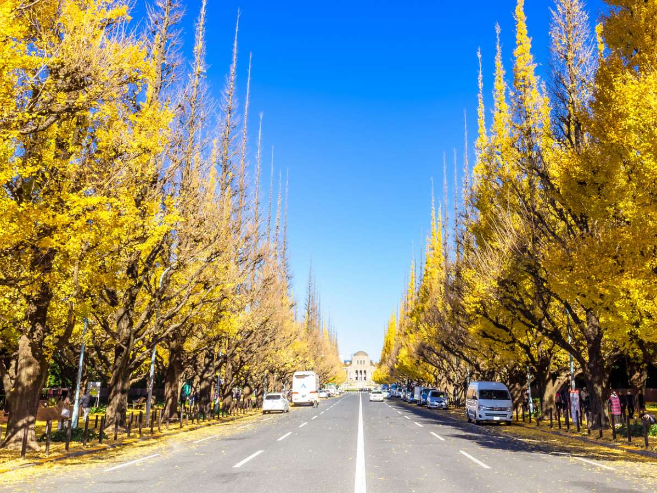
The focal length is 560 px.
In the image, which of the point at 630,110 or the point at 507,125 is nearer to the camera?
the point at 630,110

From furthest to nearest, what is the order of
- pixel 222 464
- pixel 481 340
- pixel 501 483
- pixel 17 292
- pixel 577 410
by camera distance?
pixel 481 340
pixel 577 410
pixel 17 292
pixel 222 464
pixel 501 483

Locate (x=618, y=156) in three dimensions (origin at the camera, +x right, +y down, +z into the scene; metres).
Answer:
(8.07, -2.50, 15.12)

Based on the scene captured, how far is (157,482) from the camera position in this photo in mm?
10118

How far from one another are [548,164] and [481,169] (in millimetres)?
7227

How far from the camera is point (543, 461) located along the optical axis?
1299 centimetres

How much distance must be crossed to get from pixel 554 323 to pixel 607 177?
374 inches

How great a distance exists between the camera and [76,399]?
62.2 feet

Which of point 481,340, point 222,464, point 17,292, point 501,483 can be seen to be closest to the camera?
point 501,483

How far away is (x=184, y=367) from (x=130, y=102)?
17510mm

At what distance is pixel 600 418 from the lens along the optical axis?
65.1ft

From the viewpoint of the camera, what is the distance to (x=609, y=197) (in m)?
15.2

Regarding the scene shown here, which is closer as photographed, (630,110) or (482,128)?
(630,110)

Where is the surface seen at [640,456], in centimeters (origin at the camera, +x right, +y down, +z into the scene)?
(834, 560, 1450)

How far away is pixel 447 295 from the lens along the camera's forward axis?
35.4 meters

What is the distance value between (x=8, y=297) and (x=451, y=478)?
49.6ft

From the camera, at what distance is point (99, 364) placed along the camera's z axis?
87.4ft

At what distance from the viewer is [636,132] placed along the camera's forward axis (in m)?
12.9

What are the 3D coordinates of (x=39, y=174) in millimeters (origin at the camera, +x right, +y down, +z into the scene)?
(-6453, -1620, 13017)

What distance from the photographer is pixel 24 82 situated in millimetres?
10727

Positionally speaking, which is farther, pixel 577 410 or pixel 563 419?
pixel 563 419

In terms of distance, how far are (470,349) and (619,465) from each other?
73.0 feet

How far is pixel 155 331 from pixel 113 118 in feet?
27.8
